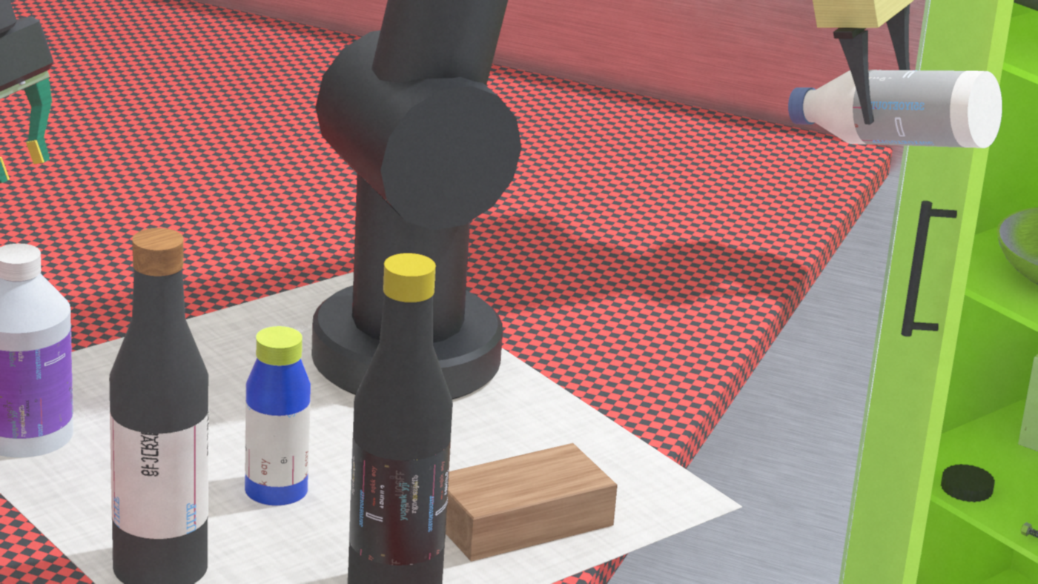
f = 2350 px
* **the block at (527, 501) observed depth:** 1.52 m
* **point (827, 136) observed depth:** 2.19 m
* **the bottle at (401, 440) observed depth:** 1.40 m
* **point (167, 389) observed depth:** 1.40 m
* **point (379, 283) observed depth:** 1.68 m
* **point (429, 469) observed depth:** 1.41 m
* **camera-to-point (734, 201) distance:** 2.05 m
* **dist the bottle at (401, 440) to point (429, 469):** 0.03 m
